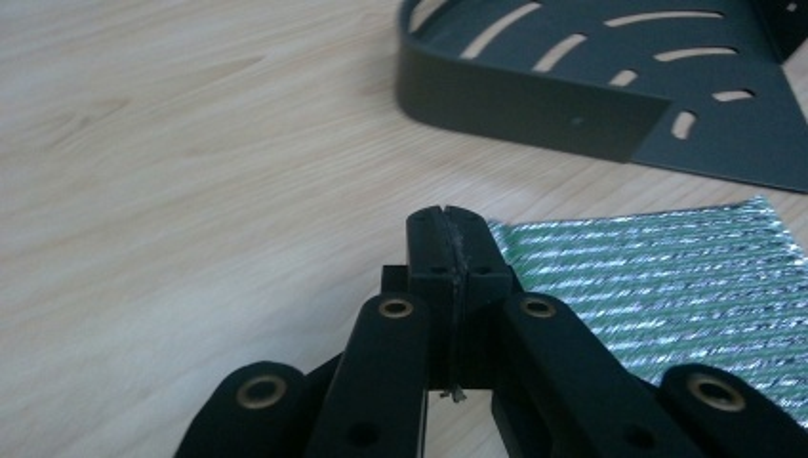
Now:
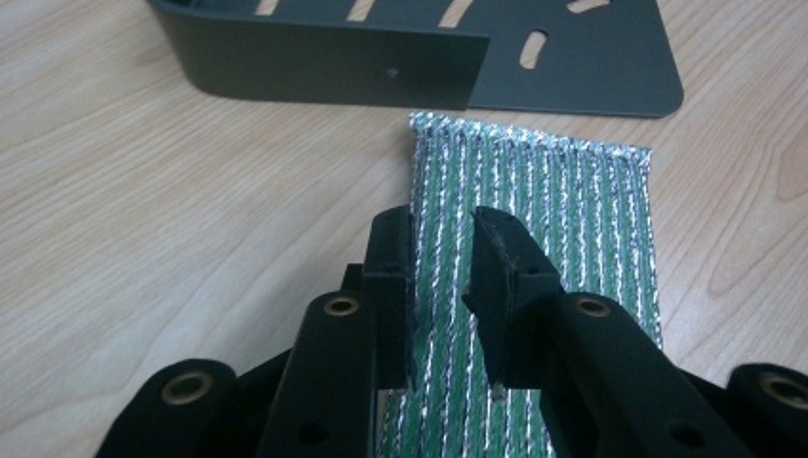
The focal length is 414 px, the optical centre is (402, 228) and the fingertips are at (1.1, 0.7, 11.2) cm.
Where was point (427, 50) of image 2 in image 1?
[612, 106]
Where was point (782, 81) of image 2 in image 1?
out of view
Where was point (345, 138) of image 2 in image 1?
[525, 169]
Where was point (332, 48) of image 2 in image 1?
[534, 94]
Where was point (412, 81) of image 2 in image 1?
[590, 131]
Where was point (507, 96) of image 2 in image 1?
[664, 157]
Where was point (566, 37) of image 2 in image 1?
[714, 119]
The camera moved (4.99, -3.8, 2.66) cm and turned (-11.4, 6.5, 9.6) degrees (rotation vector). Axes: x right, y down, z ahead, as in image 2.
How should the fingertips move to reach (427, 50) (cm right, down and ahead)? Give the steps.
Match in image 1: (612, 106)
Lens distortion: small
Without the rotation = (612, 106) rotated by (11.4, -6.5, -9.6) degrees = (541, -14)
Parallax in x = 541 - 427 = 114 px
Pixels from centre = 541 - 402 = 139 px
Depth = (focal length * move right - pixels from centre * move ahead) / parallax = (414 * 4.99 - 139 * 2.66) / 114 = (2065.86 - 369.74) / 114 = 1696.12 / 114 = 14.9 cm
Right of the camera = (x - centre x) * depth / focal length = (427 - 402) * 14.9 / 414 = 0.9 cm
Down from the camera = (y - centre y) * depth / focal length = (50 - 228) * 14.9 / 414 = -6.4 cm
Offset = (right, down, depth) - fingertips = (0.9, -6.4, 14.9) - (1.1, 0.7, 11.2) = (-0.2, -7.1, 3.7) cm
Between the fingers? no
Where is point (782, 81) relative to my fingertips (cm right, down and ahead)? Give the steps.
Match in image 1: out of view, so can't triangulate
Depth by eye: about 19.6 cm
Right of the camera: about 18.2 cm
Down from the camera: about -7.0 cm
Offset = (right, down, depth) - fingertips = (18.2, -7.0, 19.6) - (1.1, 0.7, 11.2) = (17.1, -7.7, 8.4) cm
Between the fingers? no
